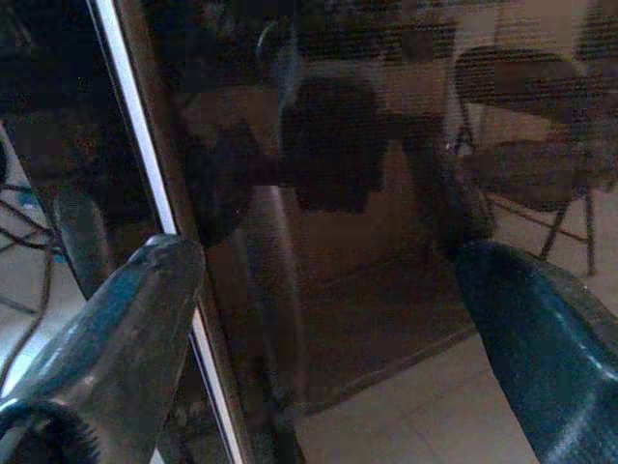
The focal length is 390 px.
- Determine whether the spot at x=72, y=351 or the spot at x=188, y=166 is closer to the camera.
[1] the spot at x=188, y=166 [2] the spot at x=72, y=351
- 2
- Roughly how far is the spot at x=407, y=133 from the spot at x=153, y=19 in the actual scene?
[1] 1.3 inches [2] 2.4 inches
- 2
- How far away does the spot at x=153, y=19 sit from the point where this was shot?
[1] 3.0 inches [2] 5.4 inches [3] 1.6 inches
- 1
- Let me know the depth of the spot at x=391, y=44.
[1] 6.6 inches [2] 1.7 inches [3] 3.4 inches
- 3
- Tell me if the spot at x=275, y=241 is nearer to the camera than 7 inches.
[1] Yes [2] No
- 1
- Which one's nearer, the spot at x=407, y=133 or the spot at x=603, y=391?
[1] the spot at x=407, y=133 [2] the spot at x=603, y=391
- 2
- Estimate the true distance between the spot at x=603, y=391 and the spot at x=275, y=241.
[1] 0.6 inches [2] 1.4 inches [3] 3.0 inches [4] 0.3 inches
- 3
